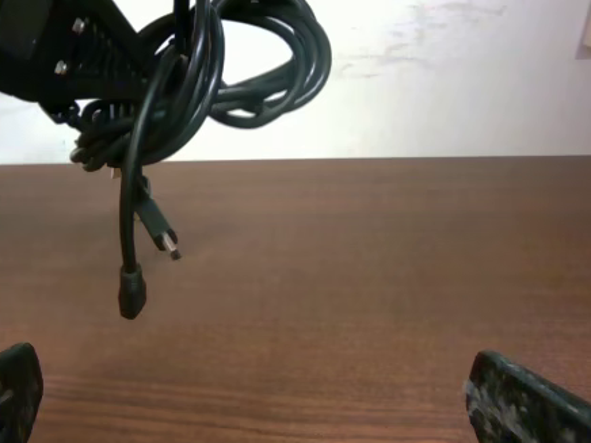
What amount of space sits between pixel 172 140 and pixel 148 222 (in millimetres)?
52

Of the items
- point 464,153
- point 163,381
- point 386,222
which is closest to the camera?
point 163,381

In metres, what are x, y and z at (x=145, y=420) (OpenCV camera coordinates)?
(-0.095, 0.126, 0.271)

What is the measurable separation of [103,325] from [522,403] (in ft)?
1.08

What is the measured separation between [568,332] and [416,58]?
0.36 metres

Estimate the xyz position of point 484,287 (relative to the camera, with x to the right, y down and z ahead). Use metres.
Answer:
(0.157, 0.056, 0.383)

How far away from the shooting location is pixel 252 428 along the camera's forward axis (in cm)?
26.8

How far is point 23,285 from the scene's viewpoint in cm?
38.6

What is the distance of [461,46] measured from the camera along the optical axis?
54.9 cm

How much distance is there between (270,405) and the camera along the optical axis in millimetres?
282

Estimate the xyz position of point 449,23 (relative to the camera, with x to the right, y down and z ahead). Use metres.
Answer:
(0.182, -0.236, 0.536)

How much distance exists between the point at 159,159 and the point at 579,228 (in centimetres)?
44.4

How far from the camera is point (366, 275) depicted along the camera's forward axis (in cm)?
39.8

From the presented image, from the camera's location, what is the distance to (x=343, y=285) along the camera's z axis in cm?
38.7

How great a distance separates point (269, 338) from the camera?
33.3cm

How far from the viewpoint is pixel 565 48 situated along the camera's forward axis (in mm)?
550

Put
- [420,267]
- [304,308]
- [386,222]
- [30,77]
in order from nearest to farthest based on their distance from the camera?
1. [30,77]
2. [304,308]
3. [420,267]
4. [386,222]

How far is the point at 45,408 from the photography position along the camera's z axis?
27.6 cm

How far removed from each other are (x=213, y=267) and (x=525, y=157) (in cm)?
45.4

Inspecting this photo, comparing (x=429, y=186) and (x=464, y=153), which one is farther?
(x=464, y=153)

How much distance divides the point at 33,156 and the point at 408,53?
0.55 meters

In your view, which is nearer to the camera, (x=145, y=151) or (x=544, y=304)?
(x=145, y=151)

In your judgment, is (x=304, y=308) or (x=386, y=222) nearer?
(x=304, y=308)
